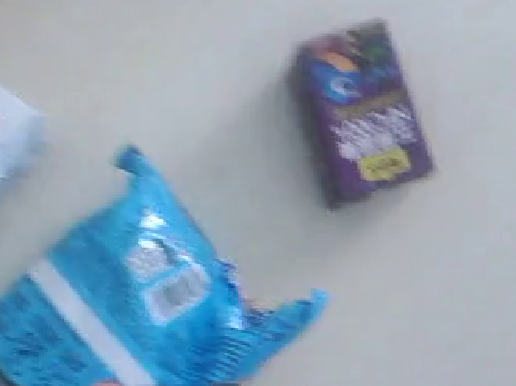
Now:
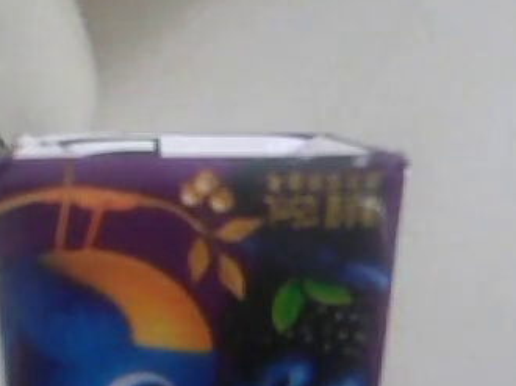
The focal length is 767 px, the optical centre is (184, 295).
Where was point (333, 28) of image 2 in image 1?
out of view
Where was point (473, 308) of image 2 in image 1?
out of view
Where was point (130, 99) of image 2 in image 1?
out of view
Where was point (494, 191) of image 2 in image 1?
out of view
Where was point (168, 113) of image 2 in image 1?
out of view
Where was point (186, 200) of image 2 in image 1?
out of view
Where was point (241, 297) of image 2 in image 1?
out of view
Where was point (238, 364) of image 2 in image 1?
out of view
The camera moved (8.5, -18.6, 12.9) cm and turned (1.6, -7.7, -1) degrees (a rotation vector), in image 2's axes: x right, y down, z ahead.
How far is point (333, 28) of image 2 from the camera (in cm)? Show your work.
In image 1: out of view, so can't triangulate
Depth by eye ≈ 31.7 cm
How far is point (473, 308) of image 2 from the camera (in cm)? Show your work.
In image 1: out of view, so can't triangulate
Depth by eye ≈ 28.7 cm
